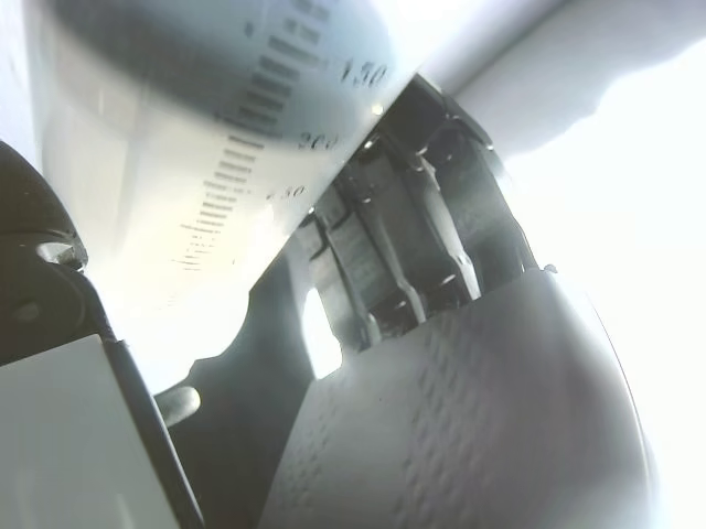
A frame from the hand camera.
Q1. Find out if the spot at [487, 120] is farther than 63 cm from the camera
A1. No.

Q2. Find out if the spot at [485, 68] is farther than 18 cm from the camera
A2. Yes.

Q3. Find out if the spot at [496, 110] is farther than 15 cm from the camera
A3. Yes.

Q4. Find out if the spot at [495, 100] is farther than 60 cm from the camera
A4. No.

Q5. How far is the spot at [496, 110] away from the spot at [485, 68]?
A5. Best guess: 3.9 cm.

